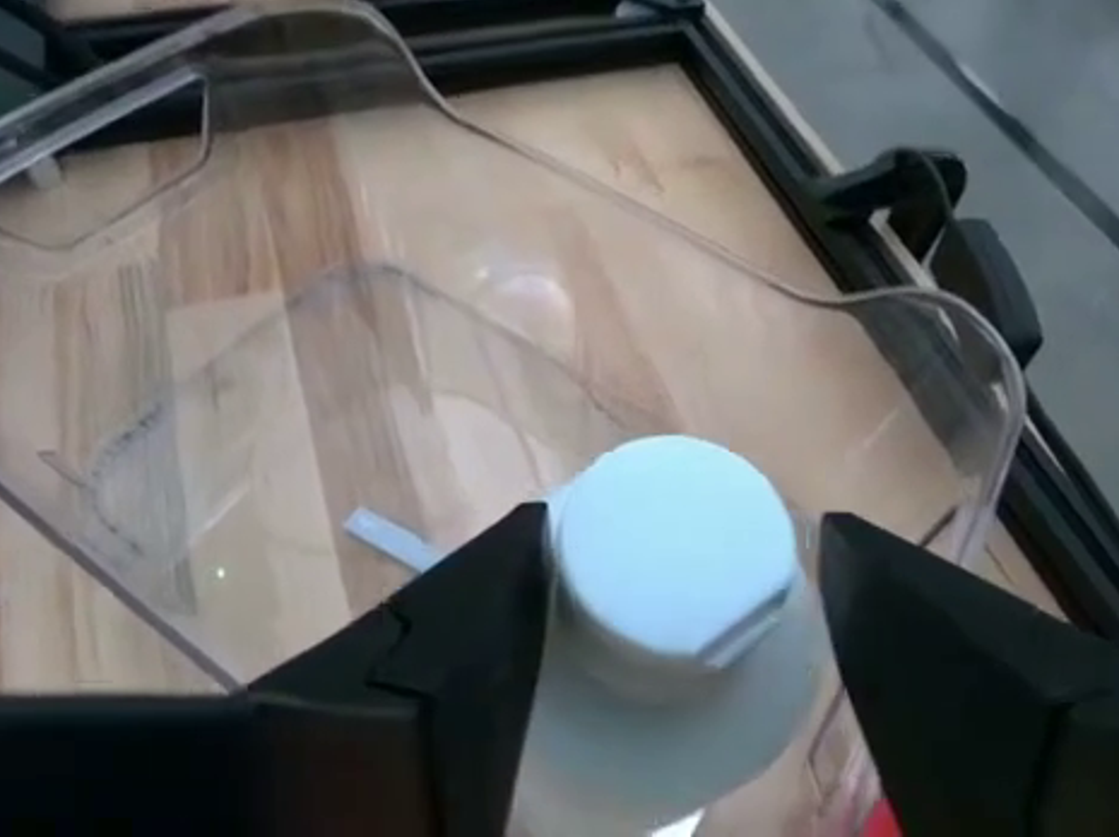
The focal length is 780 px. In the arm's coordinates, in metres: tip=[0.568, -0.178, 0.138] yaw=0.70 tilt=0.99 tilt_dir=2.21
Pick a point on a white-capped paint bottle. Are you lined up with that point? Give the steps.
White-capped paint bottle: at (675, 573)
Where the gripper would land if lowered vertically: (690, 540)
Offset right in the image ≈ -0.006 m
Offset up in the image ≈ -0.013 m
Image right, in the arm's axes = (cos(yaw), sin(yaw)) = (cos(0.70), sin(0.70)) = (0.765, 0.644)
Image up, in the arm's axes = (-sin(yaw), cos(yaw)) = (-0.644, 0.765)
Move = offset right · image right + offset up · image up = -0.006 · (0.765, 0.644) + (-0.013) · (-0.644, 0.765) = (0.004, -0.014) m
Target = tip + move = (0.568, -0.178) + (0.004, -0.014) = (0.572, -0.192) m
Distance to move = √(0.004² + (-0.014)²) = 0.015 m
Lined up (within 0.02 m)? 0.015 < 0.02, so yes
